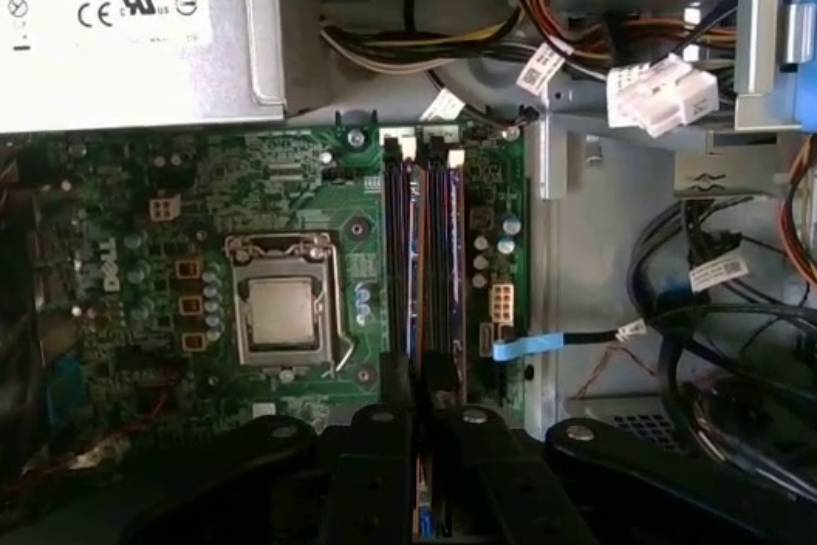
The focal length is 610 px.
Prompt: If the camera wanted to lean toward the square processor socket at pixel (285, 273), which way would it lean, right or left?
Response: Left

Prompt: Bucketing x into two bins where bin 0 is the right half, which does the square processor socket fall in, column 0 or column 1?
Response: Column 1

